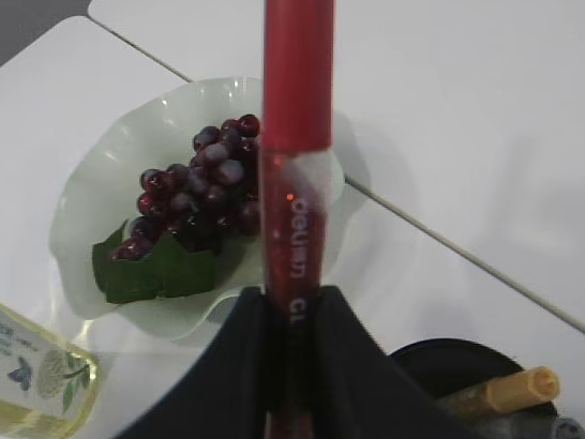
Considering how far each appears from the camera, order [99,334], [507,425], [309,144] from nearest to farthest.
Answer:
[309,144] < [507,425] < [99,334]

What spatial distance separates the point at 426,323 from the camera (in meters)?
0.338

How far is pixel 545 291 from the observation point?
0.329 meters

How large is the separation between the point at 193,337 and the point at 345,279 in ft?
0.376

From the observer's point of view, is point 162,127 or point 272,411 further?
point 162,127

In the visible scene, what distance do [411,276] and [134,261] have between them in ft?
0.595

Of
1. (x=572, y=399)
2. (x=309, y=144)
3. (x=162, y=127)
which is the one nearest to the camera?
(x=309, y=144)

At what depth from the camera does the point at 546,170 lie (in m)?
0.372

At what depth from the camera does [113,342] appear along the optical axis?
15.45 inches

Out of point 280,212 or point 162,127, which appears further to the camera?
point 162,127

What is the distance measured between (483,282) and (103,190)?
11.65 inches

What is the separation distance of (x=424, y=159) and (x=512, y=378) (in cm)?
22.1

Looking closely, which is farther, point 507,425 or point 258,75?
point 258,75

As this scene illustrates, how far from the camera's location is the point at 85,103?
0.554 metres

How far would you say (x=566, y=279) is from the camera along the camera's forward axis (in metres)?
0.329

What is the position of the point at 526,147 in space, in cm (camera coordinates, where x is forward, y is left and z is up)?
(38.6, -17.2, 5.3)

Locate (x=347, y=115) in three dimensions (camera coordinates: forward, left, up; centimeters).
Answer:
(44.8, -4.8, 9.0)

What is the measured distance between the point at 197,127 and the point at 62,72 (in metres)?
0.249

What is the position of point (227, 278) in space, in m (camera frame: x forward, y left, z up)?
(0.393, 0.048, -0.044)

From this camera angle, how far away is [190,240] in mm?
358

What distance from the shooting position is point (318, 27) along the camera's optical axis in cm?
8.9

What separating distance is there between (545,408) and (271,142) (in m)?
0.175

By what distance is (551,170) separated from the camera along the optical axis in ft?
1.216
